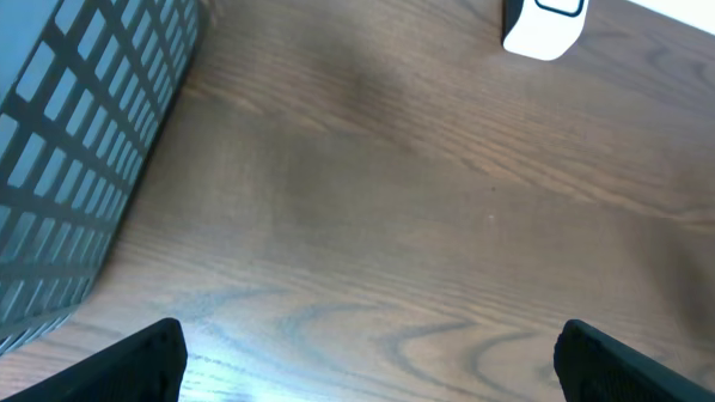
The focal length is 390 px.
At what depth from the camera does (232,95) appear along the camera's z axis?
0.434m

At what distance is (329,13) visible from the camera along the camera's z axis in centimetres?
47.9

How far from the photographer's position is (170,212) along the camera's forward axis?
0.397 m

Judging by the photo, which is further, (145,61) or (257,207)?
(257,207)

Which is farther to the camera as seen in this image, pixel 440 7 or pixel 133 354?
pixel 440 7

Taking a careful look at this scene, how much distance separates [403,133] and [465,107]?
96 mm

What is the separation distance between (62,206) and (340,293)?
0.851ft

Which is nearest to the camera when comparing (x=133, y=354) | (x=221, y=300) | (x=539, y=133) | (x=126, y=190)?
(x=133, y=354)

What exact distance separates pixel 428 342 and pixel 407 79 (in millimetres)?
315

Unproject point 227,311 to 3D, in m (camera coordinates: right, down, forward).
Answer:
(-0.129, 0.111, 0.390)

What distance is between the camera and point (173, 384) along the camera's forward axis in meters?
0.092

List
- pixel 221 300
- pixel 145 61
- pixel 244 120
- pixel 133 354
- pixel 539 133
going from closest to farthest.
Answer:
1. pixel 133 354
2. pixel 145 61
3. pixel 221 300
4. pixel 244 120
5. pixel 539 133

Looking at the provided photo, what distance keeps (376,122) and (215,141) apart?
0.182m

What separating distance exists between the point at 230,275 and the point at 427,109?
30.0 centimetres

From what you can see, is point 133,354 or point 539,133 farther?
point 539,133

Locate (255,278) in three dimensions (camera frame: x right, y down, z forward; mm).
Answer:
(-105, 79, 402)

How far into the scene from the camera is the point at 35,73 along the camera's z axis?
17.4 centimetres

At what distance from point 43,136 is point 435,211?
1.197 feet

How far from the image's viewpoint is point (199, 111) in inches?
16.63

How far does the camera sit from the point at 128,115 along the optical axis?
11.24 inches

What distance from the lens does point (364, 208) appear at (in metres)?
0.440

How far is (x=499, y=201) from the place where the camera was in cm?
47.9

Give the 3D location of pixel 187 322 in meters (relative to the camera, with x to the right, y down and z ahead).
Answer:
(-0.165, 0.118, 0.381)
